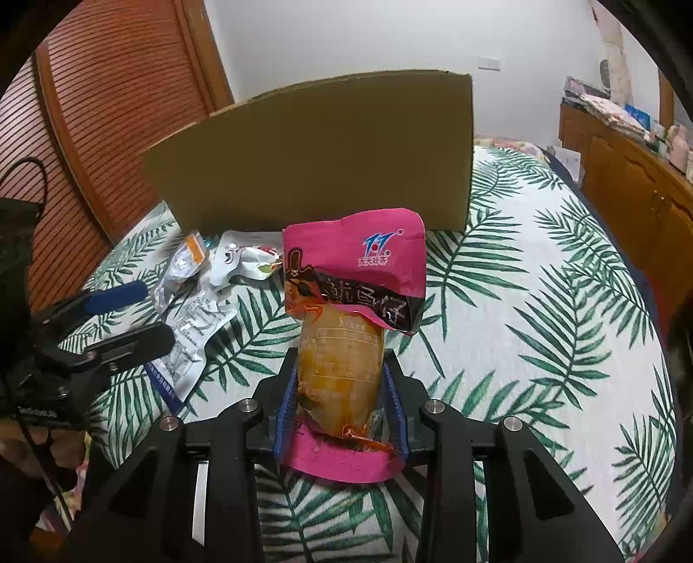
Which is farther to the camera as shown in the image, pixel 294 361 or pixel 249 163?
pixel 249 163

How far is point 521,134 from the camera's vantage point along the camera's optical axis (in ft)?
4.642

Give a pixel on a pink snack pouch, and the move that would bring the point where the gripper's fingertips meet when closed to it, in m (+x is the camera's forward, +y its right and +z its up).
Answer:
(353, 277), offset (-0.023, 0.005, 0.040)

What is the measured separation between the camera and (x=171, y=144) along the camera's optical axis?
7.21 inches

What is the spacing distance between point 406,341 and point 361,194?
0.115 meters

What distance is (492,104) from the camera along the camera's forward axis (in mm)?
1329

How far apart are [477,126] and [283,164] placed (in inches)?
79.29

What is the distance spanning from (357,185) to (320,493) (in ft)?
0.637

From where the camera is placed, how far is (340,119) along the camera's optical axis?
0.491ft

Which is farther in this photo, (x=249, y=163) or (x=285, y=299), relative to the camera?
(x=249, y=163)

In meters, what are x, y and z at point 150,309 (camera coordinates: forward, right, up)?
(0.208, -0.180, -0.020)

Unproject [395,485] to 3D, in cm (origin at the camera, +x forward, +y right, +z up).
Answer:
(9.2, 2.5, -8.6)

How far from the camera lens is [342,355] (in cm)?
9.3

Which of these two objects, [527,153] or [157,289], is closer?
[157,289]

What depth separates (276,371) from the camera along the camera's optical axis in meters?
0.144

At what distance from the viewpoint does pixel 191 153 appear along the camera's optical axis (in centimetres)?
18.9

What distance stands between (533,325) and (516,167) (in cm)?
26.0

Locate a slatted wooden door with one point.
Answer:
(108, 108)

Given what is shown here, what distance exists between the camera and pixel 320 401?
88 millimetres
